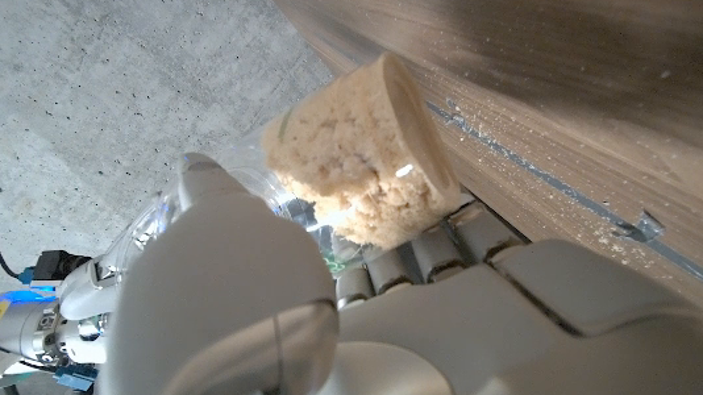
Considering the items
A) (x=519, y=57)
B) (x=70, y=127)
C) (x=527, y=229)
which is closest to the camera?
(x=519, y=57)

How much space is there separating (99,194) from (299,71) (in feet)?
2.00

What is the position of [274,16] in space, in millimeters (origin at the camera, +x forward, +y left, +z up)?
(749, 192, 411)

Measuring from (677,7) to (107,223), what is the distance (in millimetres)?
1065

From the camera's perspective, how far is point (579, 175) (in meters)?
0.20

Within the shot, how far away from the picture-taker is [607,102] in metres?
0.13

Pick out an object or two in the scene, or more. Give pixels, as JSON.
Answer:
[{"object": "receiving cup", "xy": [362, 167]}]

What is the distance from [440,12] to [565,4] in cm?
8.3

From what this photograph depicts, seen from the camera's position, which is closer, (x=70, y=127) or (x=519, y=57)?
(x=519, y=57)

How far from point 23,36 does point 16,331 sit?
0.64 metres

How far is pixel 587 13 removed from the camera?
0.11m

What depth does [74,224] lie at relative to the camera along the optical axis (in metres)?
0.77

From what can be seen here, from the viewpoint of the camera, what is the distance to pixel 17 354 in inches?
8.79

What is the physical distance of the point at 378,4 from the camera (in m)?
0.24

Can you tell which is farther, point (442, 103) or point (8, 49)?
point (8, 49)

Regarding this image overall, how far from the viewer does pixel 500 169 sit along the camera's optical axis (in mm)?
313

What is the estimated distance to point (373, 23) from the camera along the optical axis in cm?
28.4

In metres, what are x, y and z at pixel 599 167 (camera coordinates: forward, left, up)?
(0.171, -0.143, 0.015)
